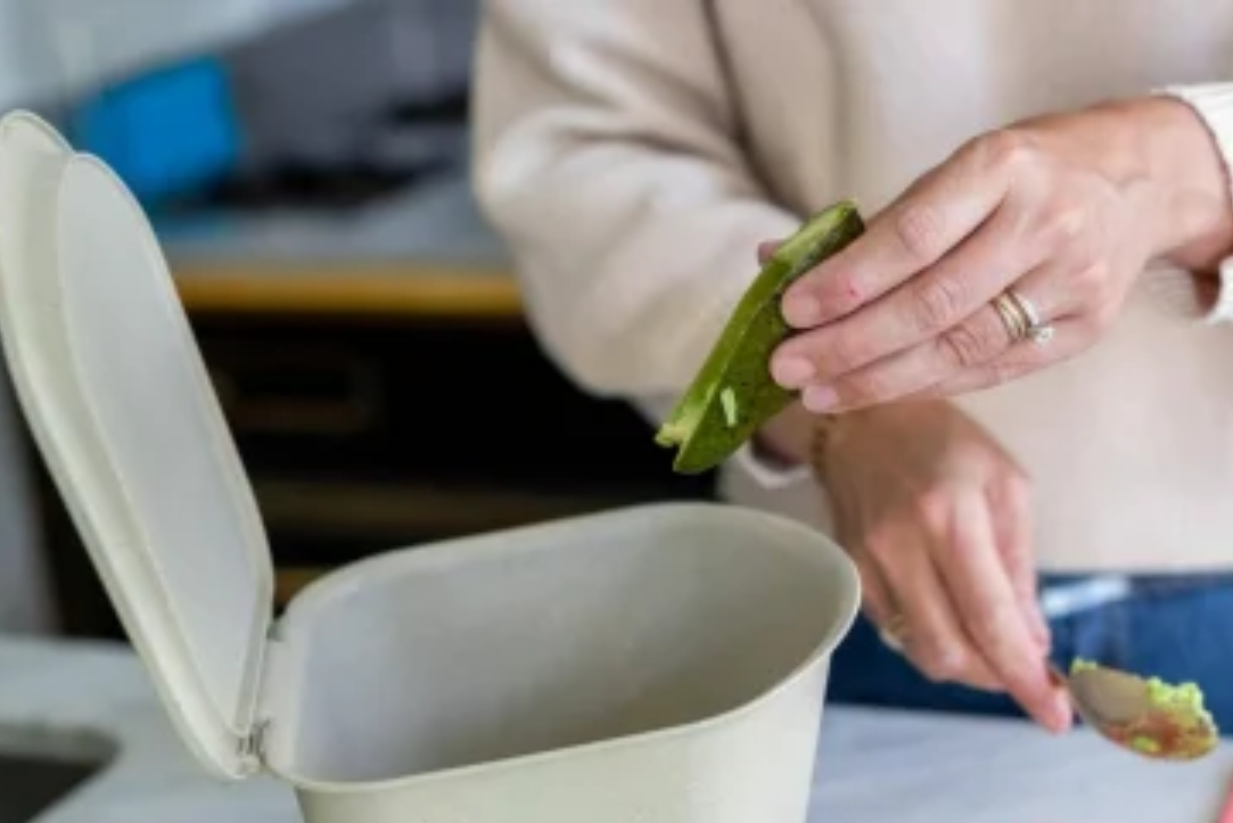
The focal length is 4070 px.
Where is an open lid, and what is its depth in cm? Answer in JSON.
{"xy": [131, 428], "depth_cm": 128.2}
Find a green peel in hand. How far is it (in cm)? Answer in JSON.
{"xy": [753, 350], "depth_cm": 131.7}
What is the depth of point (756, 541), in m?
1.369
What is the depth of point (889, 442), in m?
1.482
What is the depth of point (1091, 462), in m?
1.614
